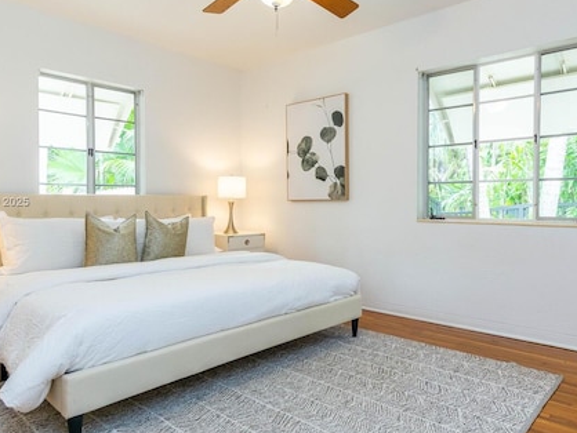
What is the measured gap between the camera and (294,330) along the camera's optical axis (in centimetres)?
291

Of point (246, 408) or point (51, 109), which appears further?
point (51, 109)

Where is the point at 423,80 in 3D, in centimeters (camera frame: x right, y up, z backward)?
(120, 121, -391)

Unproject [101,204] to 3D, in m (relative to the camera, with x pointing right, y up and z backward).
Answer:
(-1.67, 0.11, -3.99)

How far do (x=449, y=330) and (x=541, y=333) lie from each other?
665 mm

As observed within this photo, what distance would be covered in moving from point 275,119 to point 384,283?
219 centimetres

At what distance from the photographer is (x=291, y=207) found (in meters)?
4.91

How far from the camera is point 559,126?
327 centimetres

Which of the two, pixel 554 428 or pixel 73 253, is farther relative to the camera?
pixel 73 253

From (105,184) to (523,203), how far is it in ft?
12.2

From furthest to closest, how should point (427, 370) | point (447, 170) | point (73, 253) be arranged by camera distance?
point (447, 170) → point (73, 253) → point (427, 370)

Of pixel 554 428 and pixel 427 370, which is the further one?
pixel 427 370

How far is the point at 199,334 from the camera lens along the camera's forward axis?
7.78 ft

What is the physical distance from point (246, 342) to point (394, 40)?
2.97 meters

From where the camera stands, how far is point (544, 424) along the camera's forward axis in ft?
7.00

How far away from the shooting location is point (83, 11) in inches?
146

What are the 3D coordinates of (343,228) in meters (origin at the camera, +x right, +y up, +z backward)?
(0.55, -0.12, -4.47)

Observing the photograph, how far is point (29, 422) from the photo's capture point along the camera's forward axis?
2149 mm

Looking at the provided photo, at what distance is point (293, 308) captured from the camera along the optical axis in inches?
114

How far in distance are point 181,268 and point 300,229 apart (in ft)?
6.46

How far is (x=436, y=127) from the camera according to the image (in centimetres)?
394

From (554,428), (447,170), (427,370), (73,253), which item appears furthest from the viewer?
(447,170)

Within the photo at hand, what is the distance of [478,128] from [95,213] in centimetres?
337
